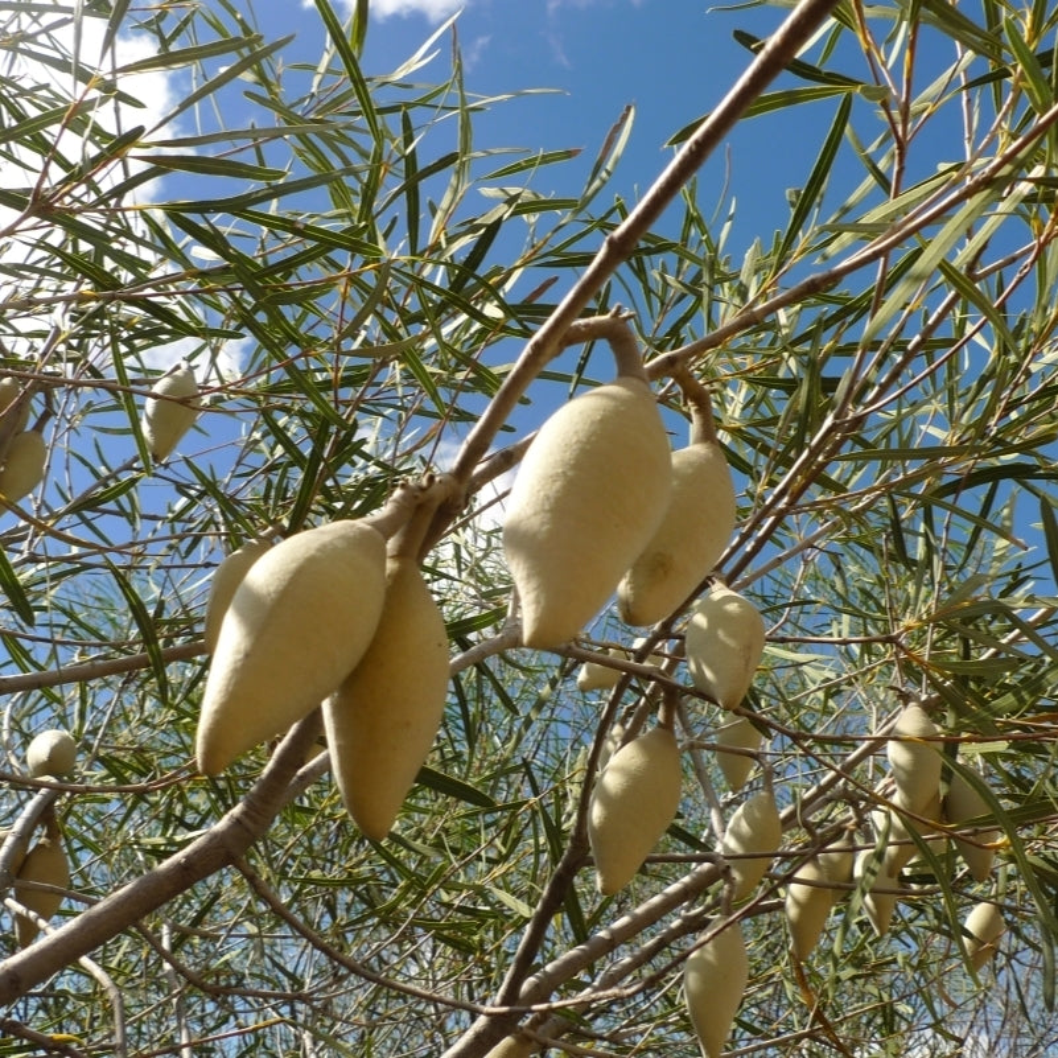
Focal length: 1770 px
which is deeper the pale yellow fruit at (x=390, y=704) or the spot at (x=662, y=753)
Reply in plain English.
Comparing the spot at (x=662, y=753) and the pale yellow fruit at (x=390, y=704), the more distant object is the spot at (x=662, y=753).
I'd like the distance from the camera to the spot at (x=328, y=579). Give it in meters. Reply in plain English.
Seen from the camera, the spot at (x=328, y=579) lies at a depth of 0.436 meters.
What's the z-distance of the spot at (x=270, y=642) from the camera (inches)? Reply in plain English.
The spot at (x=270, y=642) is at a depth of 16.8 inches.
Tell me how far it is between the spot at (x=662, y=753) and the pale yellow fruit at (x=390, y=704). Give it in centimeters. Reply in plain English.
Measured point to point, the spot at (x=662, y=753) and the pale yellow fruit at (x=390, y=704) are 20.3 centimeters apart.
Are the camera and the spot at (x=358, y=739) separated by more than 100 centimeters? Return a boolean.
false
